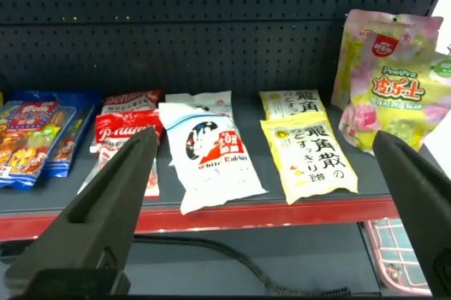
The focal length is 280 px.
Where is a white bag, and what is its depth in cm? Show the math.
Location: (215, 168)
Edges: (173, 158), (240, 140)
Apparent span = sqrt((240 - 173)**2 + (158 - 140)**2) = 69 px
Actual span ~ 9.9 cm
Depth = focal length * actual span / apparent span = 280 * 9.9 / 69 = 40.2 cm
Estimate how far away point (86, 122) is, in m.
0.482
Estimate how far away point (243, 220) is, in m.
0.388
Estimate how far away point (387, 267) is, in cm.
64.5
